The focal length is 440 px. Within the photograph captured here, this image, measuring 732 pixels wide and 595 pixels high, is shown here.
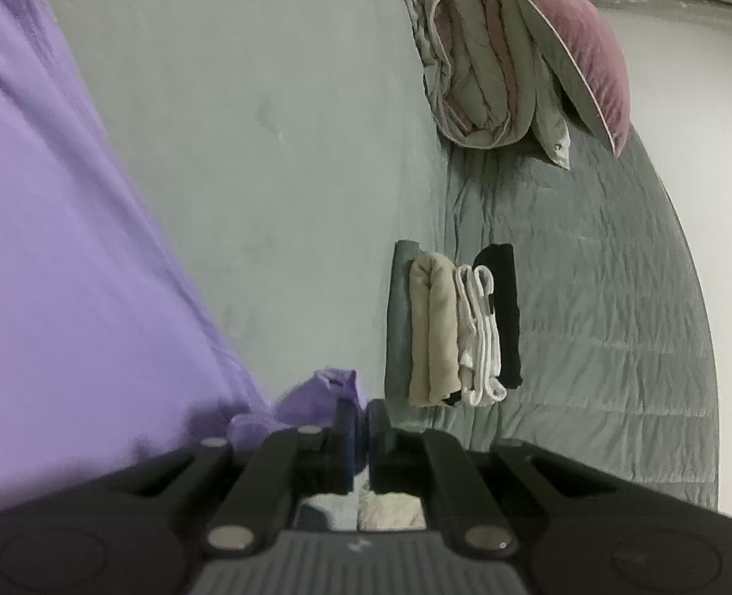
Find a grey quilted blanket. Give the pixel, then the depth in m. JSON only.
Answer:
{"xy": [598, 302], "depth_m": 0.866}

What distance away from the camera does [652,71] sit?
146.8cm

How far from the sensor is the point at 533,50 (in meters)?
0.78

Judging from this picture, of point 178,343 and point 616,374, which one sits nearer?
point 178,343

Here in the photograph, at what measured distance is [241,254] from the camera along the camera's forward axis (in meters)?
0.25

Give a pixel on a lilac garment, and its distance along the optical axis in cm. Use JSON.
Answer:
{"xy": [39, 243], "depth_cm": 11.7}

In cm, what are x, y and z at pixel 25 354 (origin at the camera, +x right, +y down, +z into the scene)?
(-11.3, 1.9, 11.2)

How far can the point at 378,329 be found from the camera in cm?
52.7

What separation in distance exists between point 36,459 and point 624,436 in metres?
0.89

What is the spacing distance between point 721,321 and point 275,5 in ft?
4.22

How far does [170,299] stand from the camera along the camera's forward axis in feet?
0.62

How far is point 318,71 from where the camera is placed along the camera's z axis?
35.7cm

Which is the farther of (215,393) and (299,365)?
(299,365)

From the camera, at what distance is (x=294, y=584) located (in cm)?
4.7

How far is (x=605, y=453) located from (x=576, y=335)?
252 mm

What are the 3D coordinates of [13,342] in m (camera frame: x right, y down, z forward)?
(-0.114, 0.014, 0.107)

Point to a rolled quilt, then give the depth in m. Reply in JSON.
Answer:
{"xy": [469, 66], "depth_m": 0.862}

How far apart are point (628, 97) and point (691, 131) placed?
0.88 metres

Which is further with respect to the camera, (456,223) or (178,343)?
(456,223)

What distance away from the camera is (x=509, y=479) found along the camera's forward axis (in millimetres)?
79
